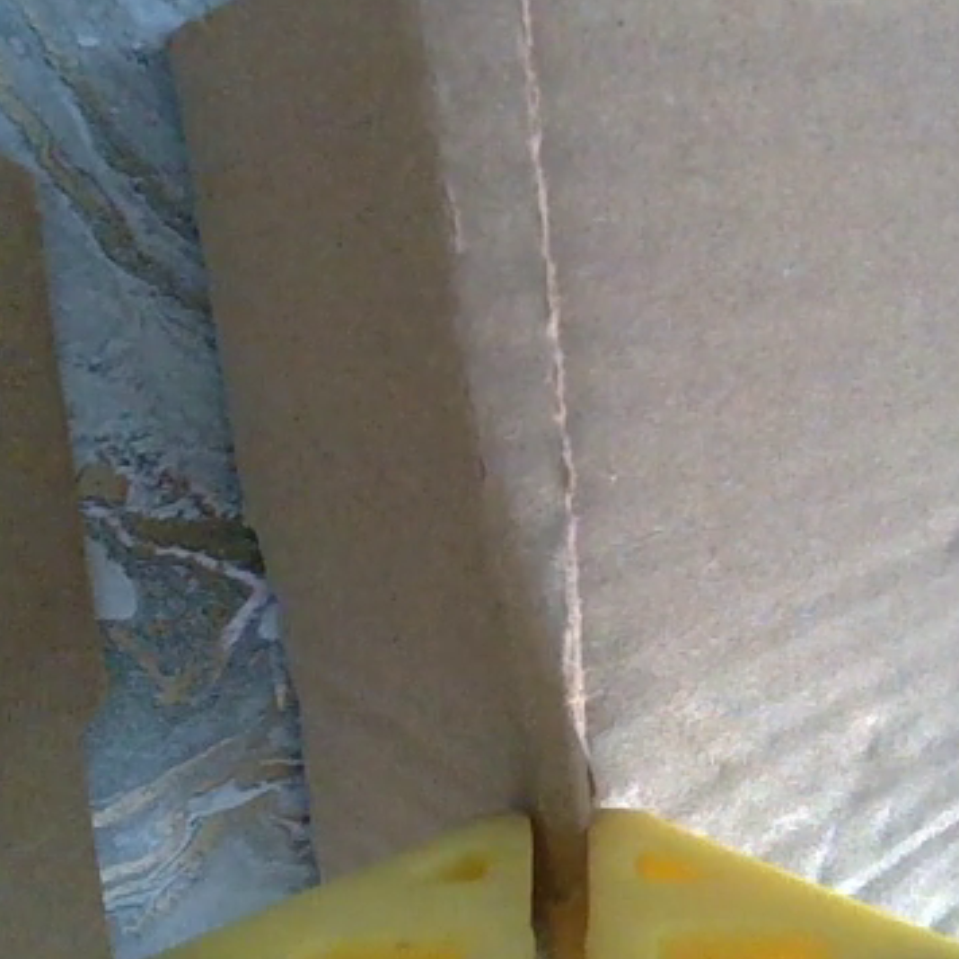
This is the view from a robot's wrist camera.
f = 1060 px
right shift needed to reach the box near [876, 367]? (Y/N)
Y.
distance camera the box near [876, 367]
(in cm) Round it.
11
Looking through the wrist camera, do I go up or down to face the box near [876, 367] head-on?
up
